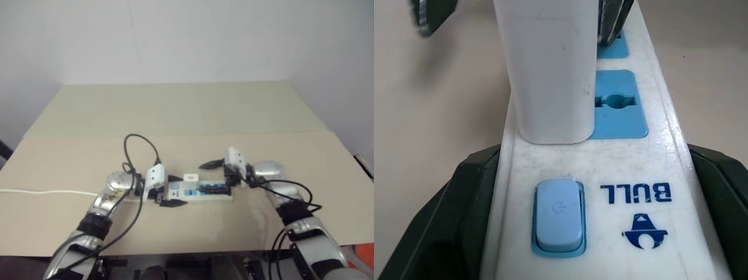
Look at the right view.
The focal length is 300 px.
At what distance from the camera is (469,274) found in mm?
64

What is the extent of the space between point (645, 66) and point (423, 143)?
0.10 metres

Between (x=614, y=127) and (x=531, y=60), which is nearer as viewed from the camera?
(x=531, y=60)

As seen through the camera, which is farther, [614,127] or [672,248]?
[614,127]

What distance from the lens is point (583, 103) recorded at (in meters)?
0.08

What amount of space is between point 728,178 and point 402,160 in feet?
0.40

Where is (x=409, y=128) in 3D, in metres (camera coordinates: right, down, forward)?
(-0.071, -0.005, 0.139)

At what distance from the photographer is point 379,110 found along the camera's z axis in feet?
0.48

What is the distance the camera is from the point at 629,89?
0.10 meters

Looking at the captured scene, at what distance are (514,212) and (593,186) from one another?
0.02m

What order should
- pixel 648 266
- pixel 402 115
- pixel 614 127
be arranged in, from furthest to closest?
1. pixel 402 115
2. pixel 614 127
3. pixel 648 266

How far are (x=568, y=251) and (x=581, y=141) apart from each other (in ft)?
0.10

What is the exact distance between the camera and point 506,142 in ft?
0.29

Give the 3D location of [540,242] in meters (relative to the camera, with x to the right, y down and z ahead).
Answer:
(-0.005, 0.023, 0.068)

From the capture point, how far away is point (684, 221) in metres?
0.07

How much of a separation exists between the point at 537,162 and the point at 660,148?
0.04 meters

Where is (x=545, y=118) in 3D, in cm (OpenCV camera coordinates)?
(-0.4, -0.6, 8.0)

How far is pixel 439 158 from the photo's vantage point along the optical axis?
12.8cm

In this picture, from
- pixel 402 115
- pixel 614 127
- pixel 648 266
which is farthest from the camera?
pixel 402 115

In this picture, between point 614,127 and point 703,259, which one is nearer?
point 703,259

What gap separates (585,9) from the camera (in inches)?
2.42

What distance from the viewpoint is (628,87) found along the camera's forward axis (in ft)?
0.32
